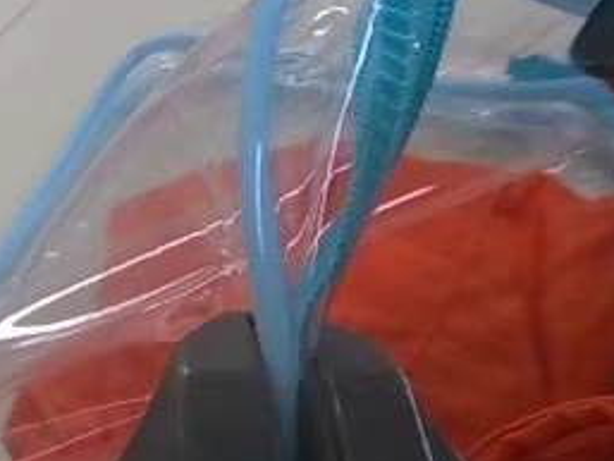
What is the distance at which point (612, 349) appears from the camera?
0.166 meters

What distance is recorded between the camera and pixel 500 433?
13.4 centimetres

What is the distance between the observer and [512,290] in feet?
0.580

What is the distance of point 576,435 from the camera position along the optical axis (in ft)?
0.421

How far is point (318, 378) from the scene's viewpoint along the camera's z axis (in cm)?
7.8

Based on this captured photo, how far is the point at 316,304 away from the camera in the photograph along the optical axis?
86mm

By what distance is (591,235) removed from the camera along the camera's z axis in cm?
17.8

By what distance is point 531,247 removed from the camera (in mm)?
183

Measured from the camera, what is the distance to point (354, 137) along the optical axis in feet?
0.309

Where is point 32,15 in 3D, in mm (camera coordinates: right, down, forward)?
(-106, -83, 358)
